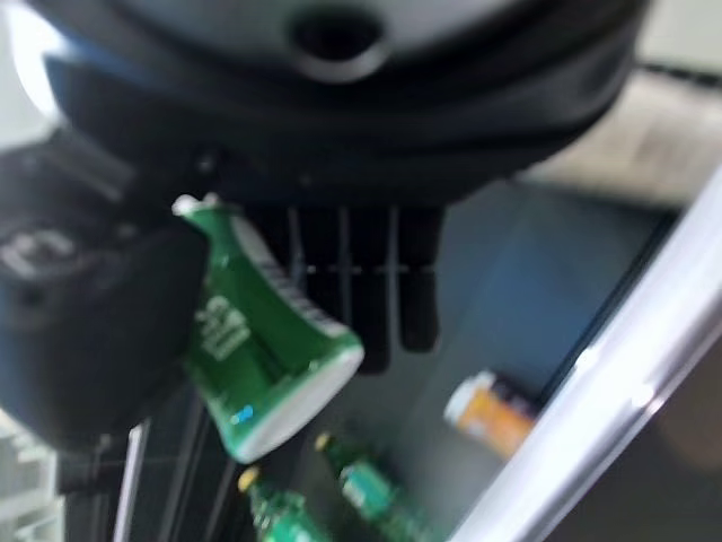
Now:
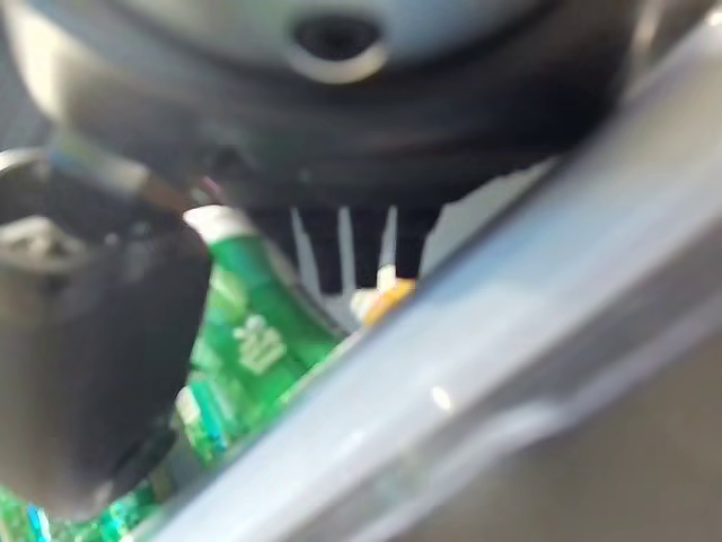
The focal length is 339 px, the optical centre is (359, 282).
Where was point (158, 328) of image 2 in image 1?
on the gripper
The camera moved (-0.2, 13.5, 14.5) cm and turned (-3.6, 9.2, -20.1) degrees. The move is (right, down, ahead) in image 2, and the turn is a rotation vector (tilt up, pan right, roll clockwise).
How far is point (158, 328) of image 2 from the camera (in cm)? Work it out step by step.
Match in image 1: it moves with the camera, so can't triangulate
Depth ≈ 6.7 cm
